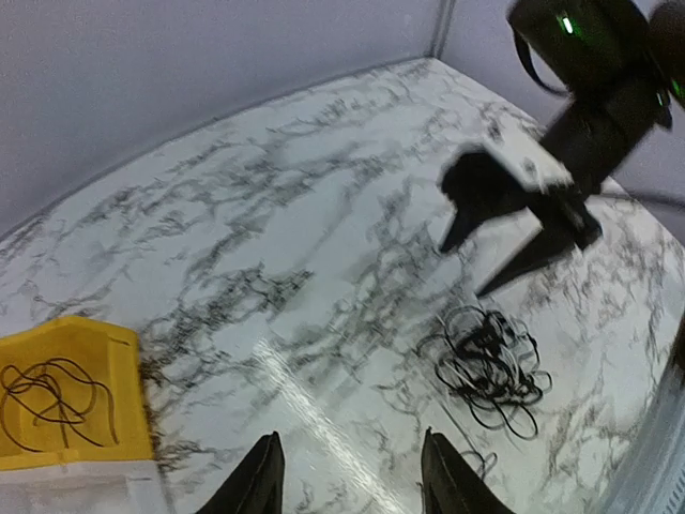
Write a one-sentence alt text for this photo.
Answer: Robot grippers work over a marble-patterned surface with a tangle of dark, stringy loops and a yellow bin.
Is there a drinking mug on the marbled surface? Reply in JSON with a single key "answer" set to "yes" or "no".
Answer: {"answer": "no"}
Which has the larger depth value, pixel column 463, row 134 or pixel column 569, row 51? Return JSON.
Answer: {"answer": "pixel column 463, row 134"}
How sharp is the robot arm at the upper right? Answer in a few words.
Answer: Blurry and out of focus
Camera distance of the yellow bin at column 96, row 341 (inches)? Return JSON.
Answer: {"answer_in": 10.3}
